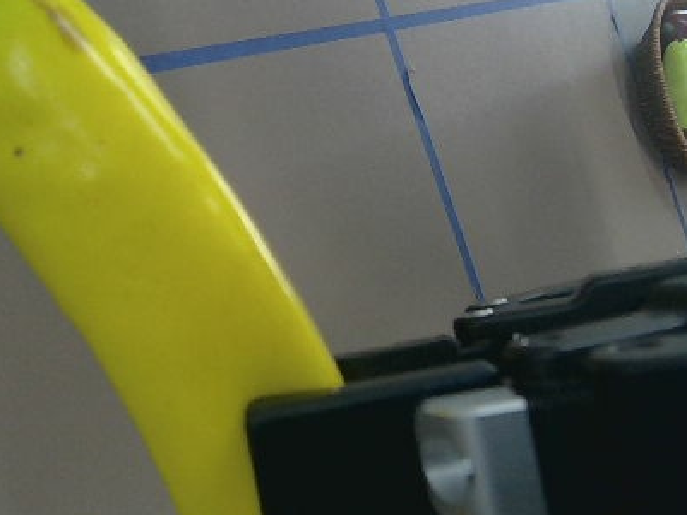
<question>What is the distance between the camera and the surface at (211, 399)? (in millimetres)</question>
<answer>123 mm</answer>
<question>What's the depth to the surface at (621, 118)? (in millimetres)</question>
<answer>845 mm</answer>
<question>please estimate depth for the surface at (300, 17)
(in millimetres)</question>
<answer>518 mm</answer>
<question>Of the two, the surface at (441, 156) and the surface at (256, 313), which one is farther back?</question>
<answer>The surface at (441, 156)</answer>
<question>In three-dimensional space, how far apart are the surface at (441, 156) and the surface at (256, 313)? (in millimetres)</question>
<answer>498 mm</answer>
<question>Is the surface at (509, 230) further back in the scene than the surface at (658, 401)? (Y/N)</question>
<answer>Y</answer>
